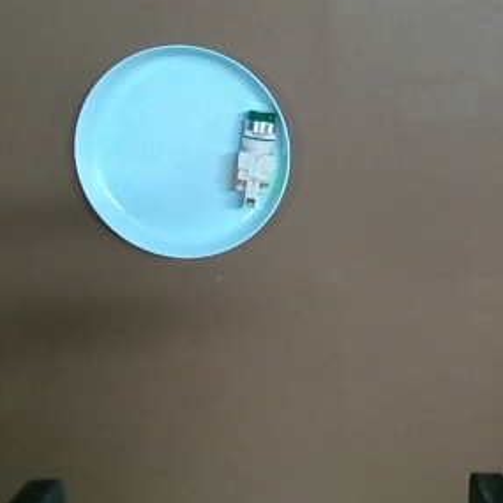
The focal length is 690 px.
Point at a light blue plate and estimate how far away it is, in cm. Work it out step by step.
Location: (157, 136)
Edges: (75, 151), (290, 151)
Apparent size = 290 - 75 = 215 px
Physical size ≈ 18.5 cm
Depth = focal length · physical size / apparent size = 690 · 18.5 / 215 = 59.4 cm
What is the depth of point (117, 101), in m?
0.586
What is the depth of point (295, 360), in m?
0.660
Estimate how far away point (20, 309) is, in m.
0.636
